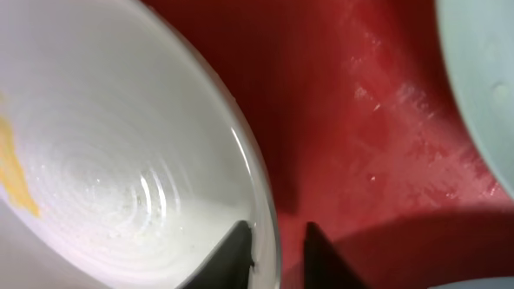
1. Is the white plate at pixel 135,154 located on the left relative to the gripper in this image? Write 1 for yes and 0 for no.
1
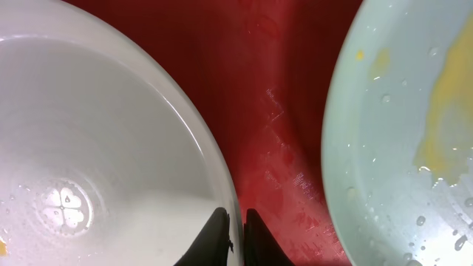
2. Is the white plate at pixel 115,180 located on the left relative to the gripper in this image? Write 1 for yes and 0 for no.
1
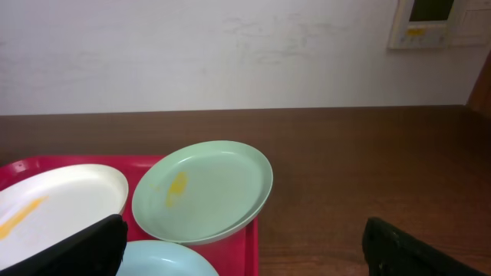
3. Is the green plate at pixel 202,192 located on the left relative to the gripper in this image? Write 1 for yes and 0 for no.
1
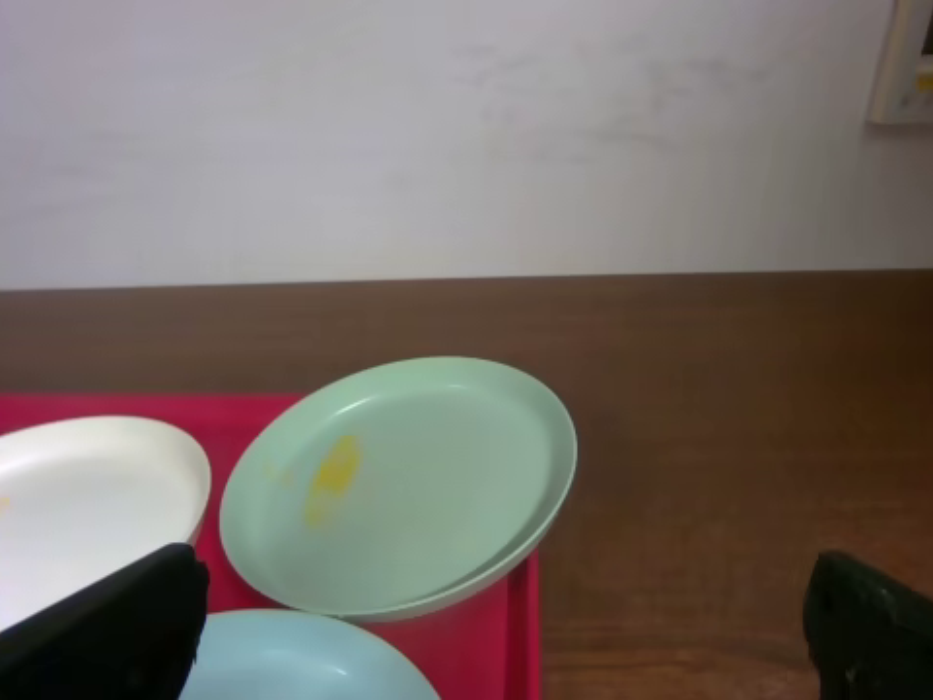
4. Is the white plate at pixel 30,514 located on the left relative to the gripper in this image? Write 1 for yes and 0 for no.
1
